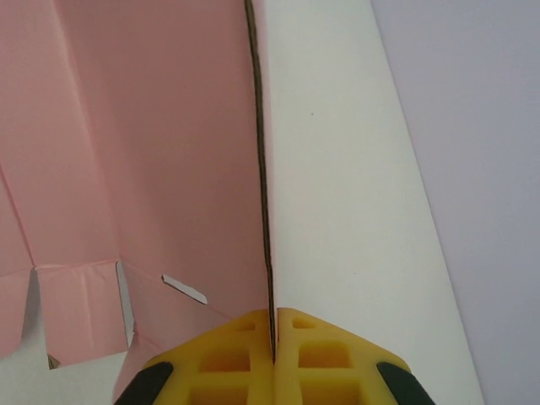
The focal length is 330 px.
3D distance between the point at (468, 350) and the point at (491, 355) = 30 millimetres
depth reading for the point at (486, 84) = 413 millimetres
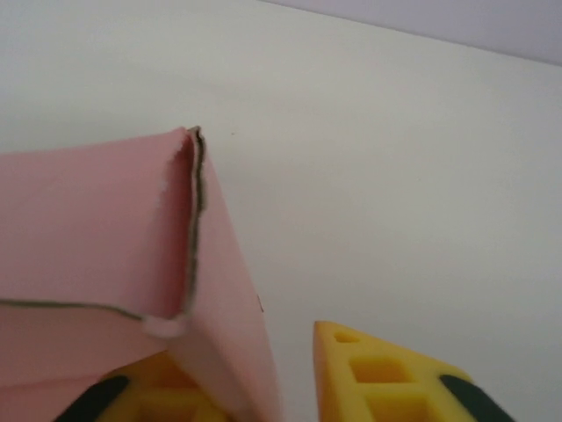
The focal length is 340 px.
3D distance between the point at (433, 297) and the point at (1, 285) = 302 millimetres
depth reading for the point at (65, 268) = 234 millimetres
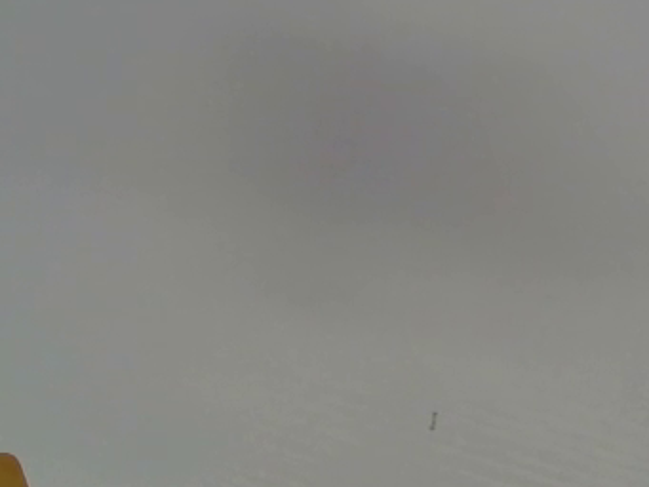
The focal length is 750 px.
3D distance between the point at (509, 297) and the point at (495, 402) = 33 millimetres
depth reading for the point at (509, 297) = 237 millimetres
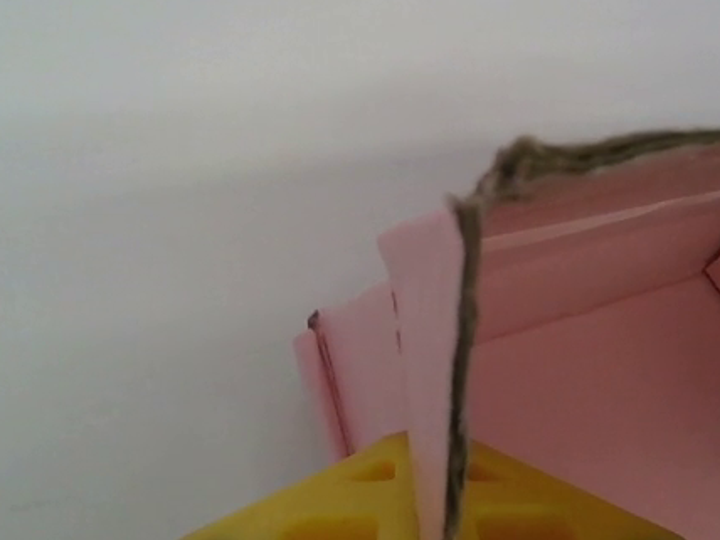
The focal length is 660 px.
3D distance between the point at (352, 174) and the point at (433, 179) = 30 millimetres
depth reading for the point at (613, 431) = 196 millimetres
